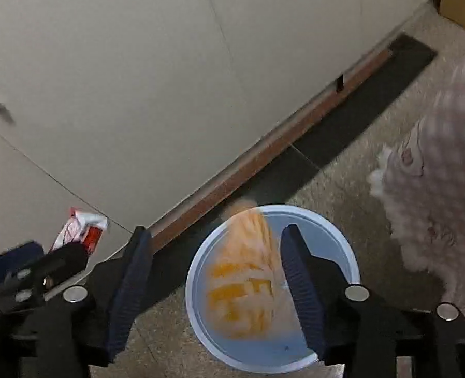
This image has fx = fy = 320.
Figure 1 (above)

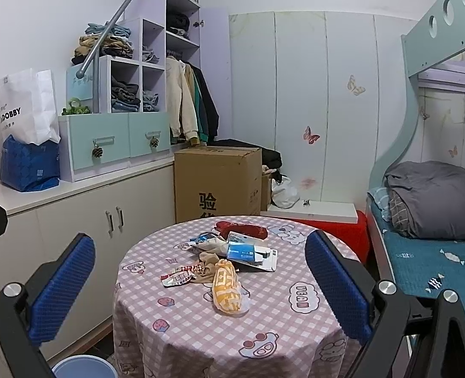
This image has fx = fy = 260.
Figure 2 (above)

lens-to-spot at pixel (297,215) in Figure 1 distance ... 459 mm
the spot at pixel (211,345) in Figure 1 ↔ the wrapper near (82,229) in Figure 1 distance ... 310 mm
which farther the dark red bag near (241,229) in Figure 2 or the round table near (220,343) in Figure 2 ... the dark red bag
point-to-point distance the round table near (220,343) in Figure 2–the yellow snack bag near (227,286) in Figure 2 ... 116 mm
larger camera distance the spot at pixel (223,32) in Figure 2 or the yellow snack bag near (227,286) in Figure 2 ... the spot at pixel (223,32) in Figure 2
